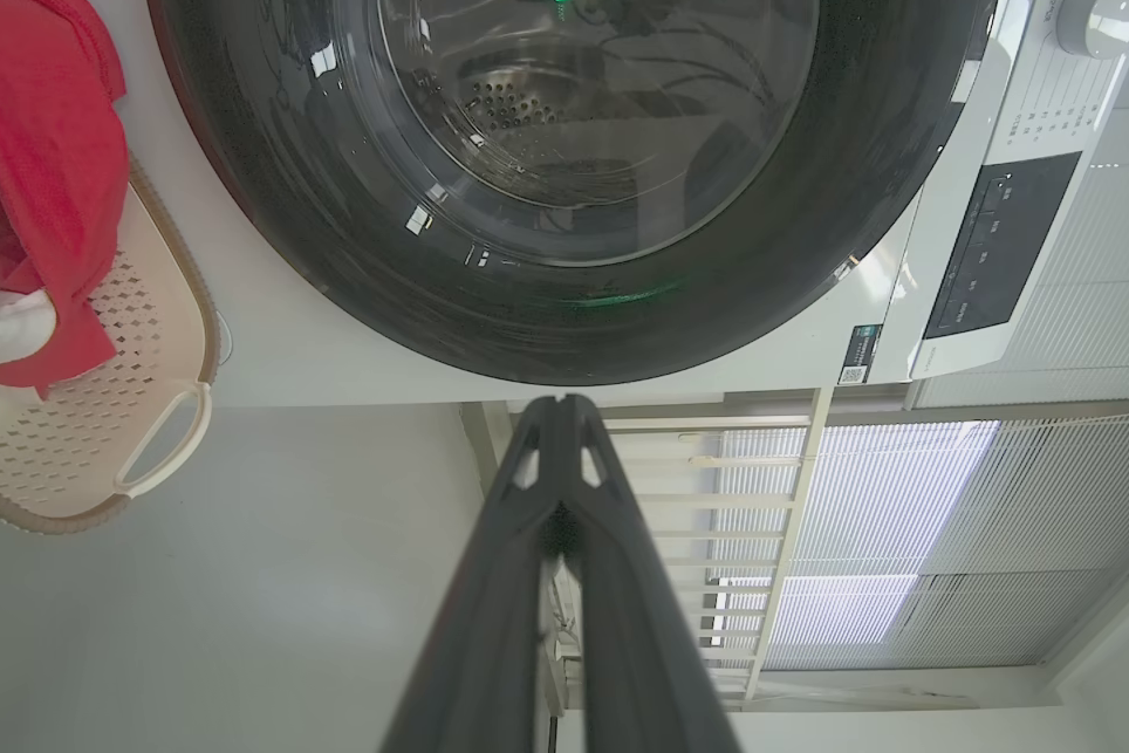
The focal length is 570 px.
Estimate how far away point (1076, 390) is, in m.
1.645
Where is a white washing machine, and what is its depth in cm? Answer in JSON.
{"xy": [644, 153], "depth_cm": 42.4}
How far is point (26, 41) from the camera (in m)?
0.301
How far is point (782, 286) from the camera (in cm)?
40.7
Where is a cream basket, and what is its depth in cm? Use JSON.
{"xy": [40, 470], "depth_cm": 39.7}
